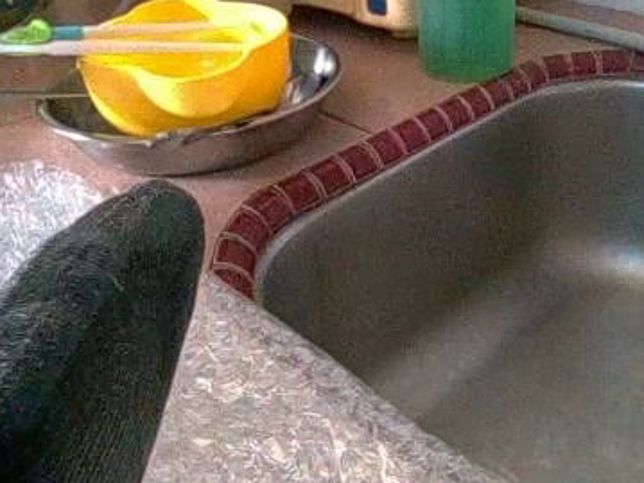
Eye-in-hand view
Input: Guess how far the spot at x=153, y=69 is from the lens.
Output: 36.1 cm
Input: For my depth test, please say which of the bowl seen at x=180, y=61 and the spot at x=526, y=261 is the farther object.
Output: the spot at x=526, y=261
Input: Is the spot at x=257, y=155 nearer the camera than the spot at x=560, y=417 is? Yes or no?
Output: yes
